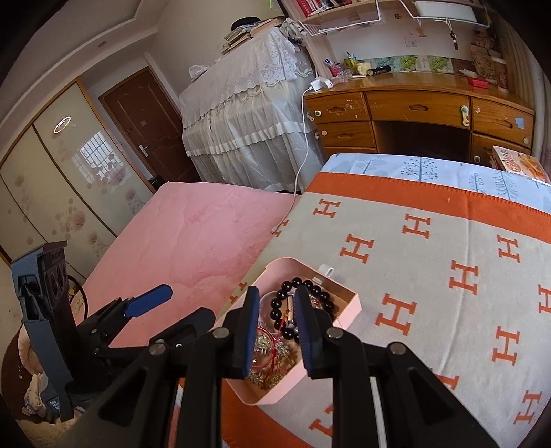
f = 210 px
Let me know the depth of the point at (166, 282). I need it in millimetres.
697 mm.
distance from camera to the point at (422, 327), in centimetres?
It's 18.8 cm away.
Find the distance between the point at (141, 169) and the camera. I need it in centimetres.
The depth is 243.1 cm.
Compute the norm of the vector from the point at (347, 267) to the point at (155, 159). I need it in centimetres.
It comes to 315.3 cm.
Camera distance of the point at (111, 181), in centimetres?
Looks like 182.2 cm.
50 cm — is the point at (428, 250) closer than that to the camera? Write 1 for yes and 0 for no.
1
